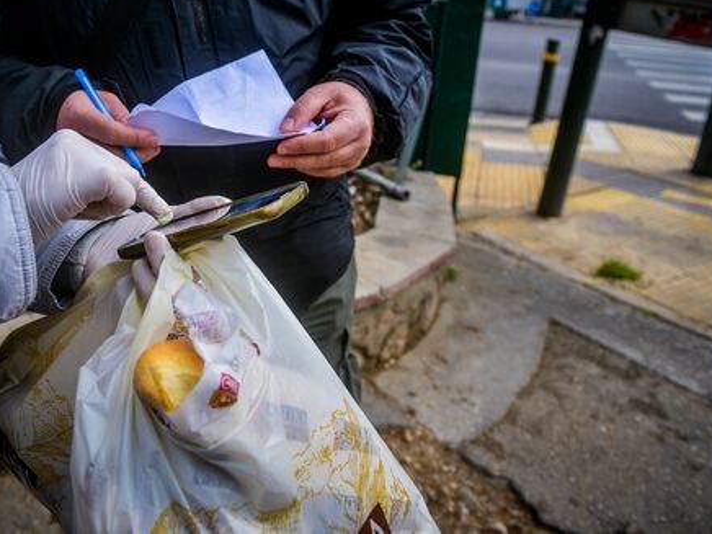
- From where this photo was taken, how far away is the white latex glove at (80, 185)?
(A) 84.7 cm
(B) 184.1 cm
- (A)
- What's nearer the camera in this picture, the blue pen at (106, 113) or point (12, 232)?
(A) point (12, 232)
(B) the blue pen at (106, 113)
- (A)
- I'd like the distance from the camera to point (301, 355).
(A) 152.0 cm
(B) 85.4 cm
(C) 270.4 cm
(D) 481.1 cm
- (B)
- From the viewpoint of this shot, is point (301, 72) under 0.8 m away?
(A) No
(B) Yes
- (A)
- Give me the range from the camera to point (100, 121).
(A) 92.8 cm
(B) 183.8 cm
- (A)
